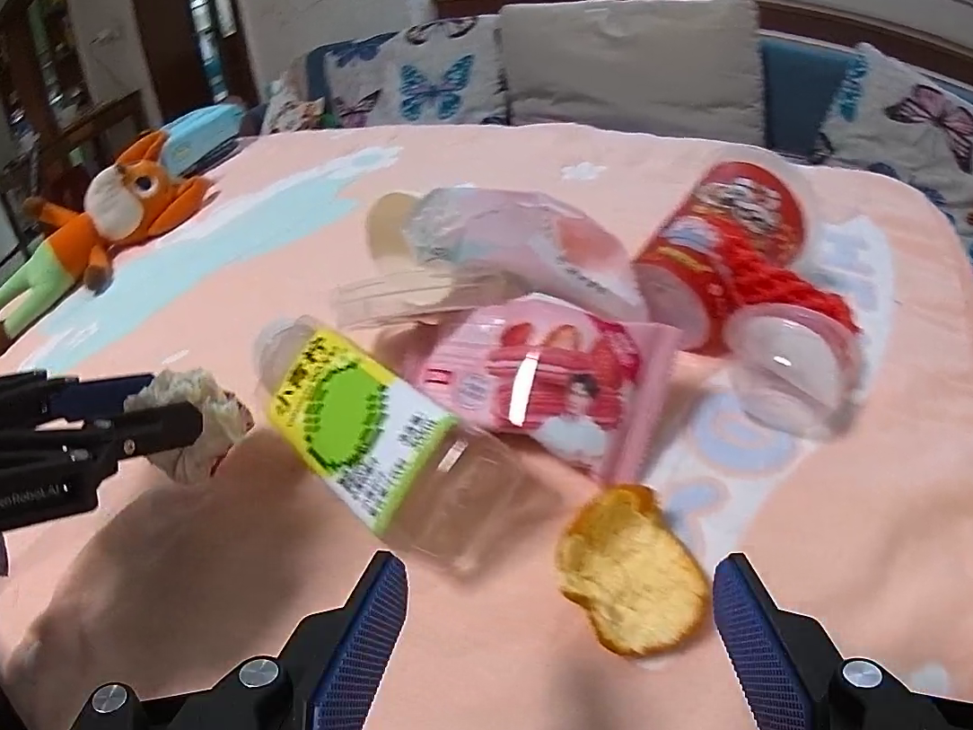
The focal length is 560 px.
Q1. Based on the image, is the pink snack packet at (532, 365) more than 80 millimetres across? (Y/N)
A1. N

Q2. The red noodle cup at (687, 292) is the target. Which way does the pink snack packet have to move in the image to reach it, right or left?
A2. right

